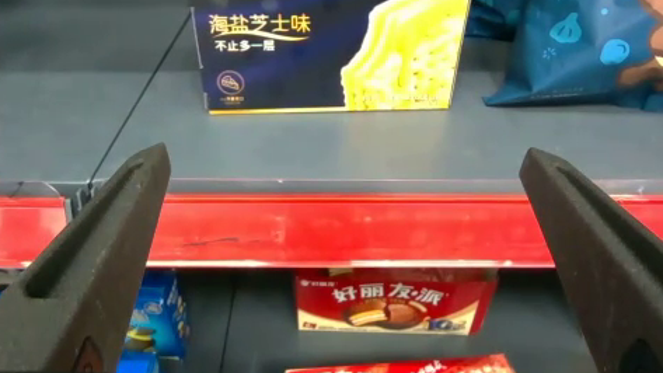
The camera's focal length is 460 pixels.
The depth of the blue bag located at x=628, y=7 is 10.4 in.
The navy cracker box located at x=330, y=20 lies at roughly 10.5 in from the camera.
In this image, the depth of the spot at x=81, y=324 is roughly 2.9 in.
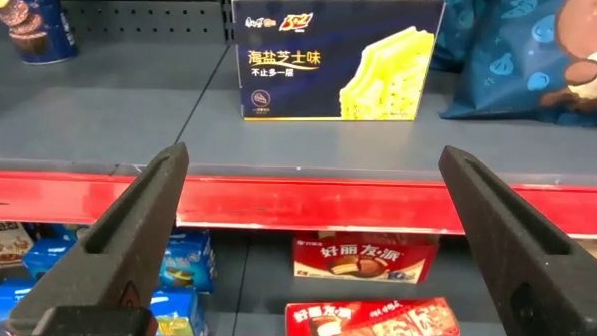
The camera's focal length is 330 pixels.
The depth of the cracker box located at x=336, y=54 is 10.7 in.
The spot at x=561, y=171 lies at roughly 9.7 in from the camera.
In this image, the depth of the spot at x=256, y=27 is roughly 10.0 in.
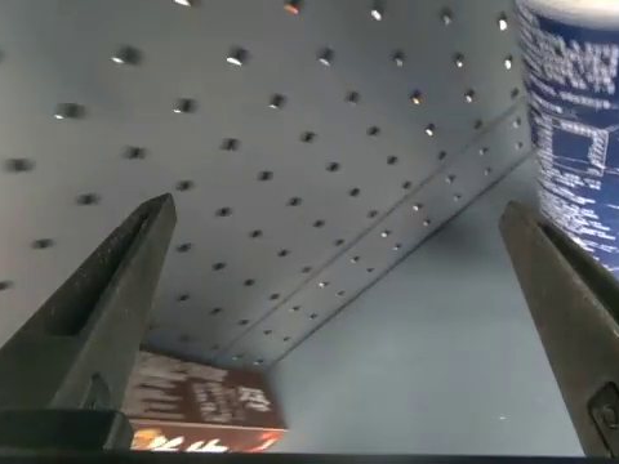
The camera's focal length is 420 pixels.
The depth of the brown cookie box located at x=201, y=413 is 8.6 in.
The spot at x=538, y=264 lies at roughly 4.1 in from the camera.
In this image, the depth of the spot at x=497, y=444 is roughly 8.7 in.
